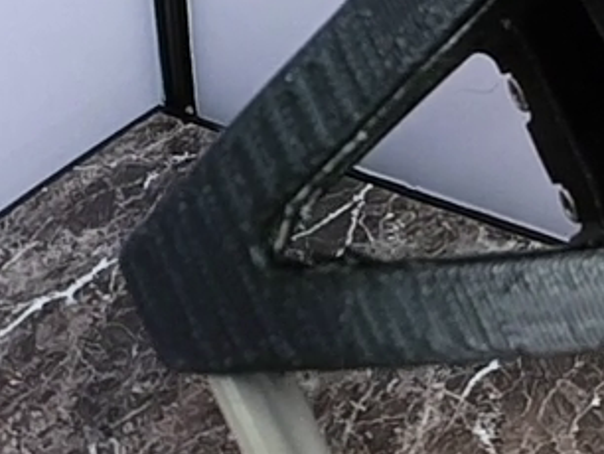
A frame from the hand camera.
Q1. Please give distance of pixel (551, 387) from pixel (2, 206). In mm, please.
A1. 571 millimetres

Q2. How far away from the viewer does pixel (449, 91) sit, in mm?
A2. 660 millimetres

Q3. distance camera pixel (403, 417)
In mm, please.
A3. 466 millimetres

Q4. Measured from the camera, is pixel (470, 168) farther than pixel (224, 263)? (Y/N)
A4. Y

Q5. What distance is pixel (2, 206) from the camera at, in mm?
A5. 688 millimetres

Q6. How far back from the lens is pixel (379, 113), in mm?
A6. 65 millimetres

Q7. Is pixel (551, 387) less than 1200 millimetres away from where the picture was taken? (Y/N)
A7. Y

Q8. Calculate the distance from pixel (403, 417) to pixel (470, 168). In mm, please.
A8. 317 millimetres

